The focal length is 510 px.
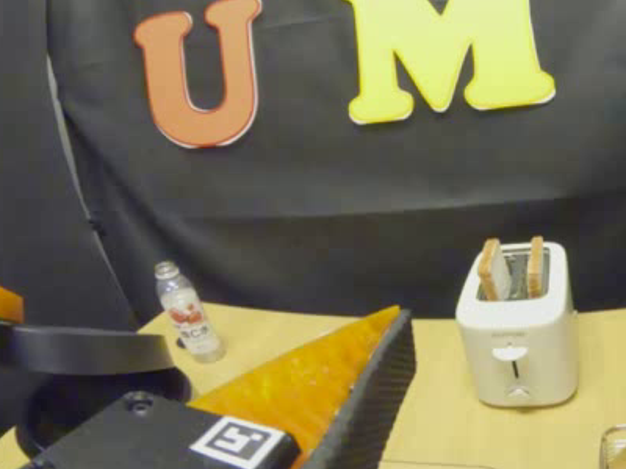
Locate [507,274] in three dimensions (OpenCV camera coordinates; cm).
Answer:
(24.4, 6.3, 61.4)

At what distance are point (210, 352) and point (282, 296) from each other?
27.5cm

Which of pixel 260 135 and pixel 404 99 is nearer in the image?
pixel 404 99

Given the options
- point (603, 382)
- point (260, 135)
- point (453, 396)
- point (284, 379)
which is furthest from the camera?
point (260, 135)

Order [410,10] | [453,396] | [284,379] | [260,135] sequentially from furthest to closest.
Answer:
[260,135] > [410,10] > [453,396] > [284,379]

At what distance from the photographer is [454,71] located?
31.13 inches

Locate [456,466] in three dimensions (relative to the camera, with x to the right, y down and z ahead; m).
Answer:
(0.124, 0.306, 0.509)

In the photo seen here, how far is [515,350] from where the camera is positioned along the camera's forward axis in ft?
1.688

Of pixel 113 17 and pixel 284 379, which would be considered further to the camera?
pixel 113 17

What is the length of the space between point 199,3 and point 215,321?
27.39 inches

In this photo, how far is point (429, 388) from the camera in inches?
26.17

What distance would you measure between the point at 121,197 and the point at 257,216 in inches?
15.01

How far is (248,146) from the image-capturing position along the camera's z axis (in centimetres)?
98.3

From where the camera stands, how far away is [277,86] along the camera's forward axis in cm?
91.9

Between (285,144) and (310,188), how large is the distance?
0.340ft

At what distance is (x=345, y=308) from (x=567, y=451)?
1.982ft

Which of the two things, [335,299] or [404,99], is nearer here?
[404,99]

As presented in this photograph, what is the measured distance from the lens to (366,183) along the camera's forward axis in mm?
913

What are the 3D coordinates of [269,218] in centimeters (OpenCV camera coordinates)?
(-8.7, -3.3, 101.3)

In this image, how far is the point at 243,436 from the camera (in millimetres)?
89

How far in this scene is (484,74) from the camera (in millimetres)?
770

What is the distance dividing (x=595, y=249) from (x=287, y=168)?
0.594 m

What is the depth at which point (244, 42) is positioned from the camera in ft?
3.001
